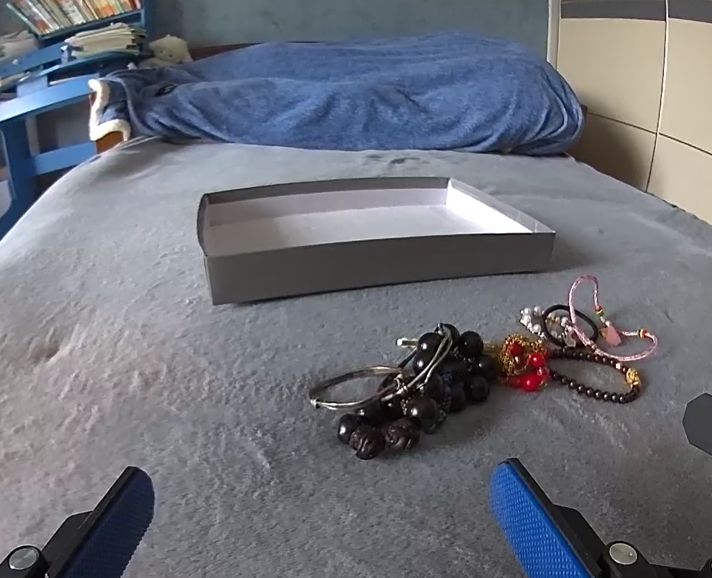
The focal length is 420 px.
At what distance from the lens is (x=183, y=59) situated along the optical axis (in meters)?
1.442

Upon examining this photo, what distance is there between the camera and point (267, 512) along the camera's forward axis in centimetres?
13.6

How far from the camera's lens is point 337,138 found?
103.4cm

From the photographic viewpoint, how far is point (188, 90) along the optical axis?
0.989 m

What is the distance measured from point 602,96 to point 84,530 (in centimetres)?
211.1

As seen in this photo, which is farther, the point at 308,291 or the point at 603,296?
the point at 603,296

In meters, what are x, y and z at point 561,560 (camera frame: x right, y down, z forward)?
(0.043, 0.052, 0.064)

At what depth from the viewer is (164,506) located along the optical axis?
13.2 cm

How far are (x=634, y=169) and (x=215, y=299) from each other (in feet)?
5.867

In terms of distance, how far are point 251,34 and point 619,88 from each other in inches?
62.92

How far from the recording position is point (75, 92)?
3.654 feet

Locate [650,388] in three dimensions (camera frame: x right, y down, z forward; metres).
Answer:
(0.186, 0.053, 0.209)

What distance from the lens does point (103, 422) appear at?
0.169 metres

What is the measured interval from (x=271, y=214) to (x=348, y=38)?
5.308ft

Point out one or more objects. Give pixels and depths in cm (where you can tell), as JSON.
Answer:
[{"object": "pink cord bracelet", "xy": [604, 325]}, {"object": "rumpled blue blanket", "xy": [363, 95], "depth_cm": 103.6}, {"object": "silver bangle", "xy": [357, 386]}, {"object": "empty grey box", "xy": [377, 257], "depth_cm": 29.0}]

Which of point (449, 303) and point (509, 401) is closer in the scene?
point (509, 401)

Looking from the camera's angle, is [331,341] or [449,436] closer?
[449,436]

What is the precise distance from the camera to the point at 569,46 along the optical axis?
166.8 centimetres
